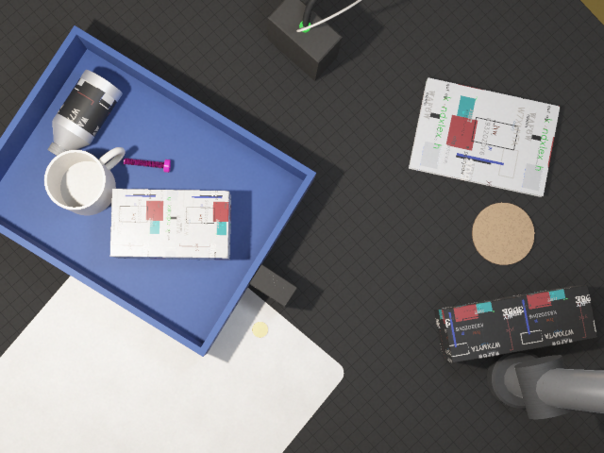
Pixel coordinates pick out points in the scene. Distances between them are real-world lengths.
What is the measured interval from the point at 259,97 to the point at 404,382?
47.4 cm

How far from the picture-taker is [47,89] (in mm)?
1257

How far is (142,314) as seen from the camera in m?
1.21

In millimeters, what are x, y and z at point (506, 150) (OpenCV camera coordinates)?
(305, -113, 1313)

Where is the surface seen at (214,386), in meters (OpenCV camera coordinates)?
(-0.127, 0.233, 1.279)

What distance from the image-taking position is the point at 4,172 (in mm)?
1284

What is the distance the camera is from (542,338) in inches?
48.44

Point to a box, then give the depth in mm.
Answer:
(273, 285), 1223 mm

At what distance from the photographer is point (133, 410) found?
1272mm

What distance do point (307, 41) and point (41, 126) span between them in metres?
0.42

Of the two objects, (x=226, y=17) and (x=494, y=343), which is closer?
(x=494, y=343)

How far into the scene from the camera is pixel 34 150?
51.04 inches

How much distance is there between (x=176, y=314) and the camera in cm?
128.3

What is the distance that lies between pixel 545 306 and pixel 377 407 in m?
0.28

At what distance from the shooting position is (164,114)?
1308mm

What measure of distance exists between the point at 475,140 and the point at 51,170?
616mm

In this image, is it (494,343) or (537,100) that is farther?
(537,100)
